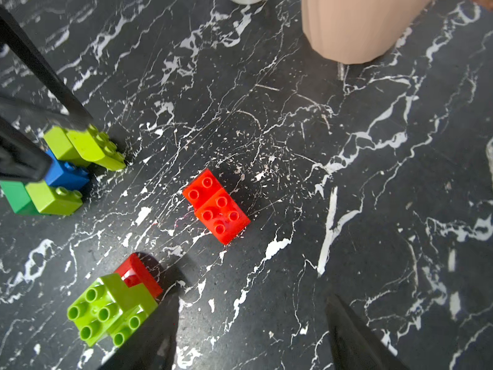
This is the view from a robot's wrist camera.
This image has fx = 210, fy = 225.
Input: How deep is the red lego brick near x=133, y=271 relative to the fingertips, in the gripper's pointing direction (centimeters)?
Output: 7.5 centimeters.
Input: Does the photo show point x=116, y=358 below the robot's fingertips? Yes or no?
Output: Yes.
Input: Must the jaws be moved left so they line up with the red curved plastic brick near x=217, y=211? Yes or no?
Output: Yes.
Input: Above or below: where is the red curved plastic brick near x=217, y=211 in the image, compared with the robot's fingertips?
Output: Above.
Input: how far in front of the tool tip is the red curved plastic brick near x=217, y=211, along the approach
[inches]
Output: 3.6 inches.
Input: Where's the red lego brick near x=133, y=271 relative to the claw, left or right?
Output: Left.
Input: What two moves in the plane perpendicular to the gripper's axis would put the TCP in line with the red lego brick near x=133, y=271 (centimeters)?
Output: 11.2 centimeters left and 6.2 centimeters down.
